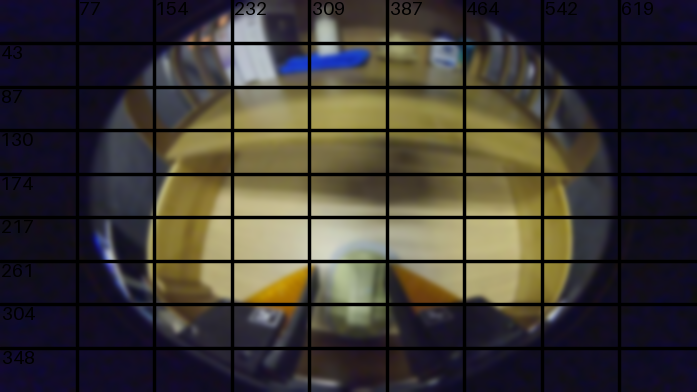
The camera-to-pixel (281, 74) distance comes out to 8.1 in.
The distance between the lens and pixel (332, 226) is 8.0 in.
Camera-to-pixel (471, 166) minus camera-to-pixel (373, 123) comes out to 4.8 in.
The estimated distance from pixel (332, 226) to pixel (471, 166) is 9.4 in.
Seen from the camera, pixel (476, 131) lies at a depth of 4.3 in.
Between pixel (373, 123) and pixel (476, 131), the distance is 3.5 in.
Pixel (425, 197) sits 8.4 in from the camera.
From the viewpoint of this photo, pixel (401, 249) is 7.3 in away.
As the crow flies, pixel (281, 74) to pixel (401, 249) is 14.1 in.
